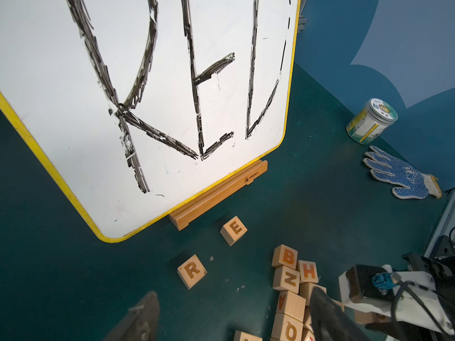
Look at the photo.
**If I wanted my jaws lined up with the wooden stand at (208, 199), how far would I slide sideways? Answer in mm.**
left: 35 mm

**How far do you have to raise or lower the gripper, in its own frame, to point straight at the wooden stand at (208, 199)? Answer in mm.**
down: 62 mm

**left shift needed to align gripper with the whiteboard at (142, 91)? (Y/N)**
Y

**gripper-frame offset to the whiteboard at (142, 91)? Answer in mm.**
left: 86 mm; up: 77 mm; forward: 136 mm

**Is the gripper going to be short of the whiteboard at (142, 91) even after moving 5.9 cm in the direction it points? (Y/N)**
Y

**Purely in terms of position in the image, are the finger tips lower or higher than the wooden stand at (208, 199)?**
lower

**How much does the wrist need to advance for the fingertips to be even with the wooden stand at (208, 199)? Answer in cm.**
17.5 cm

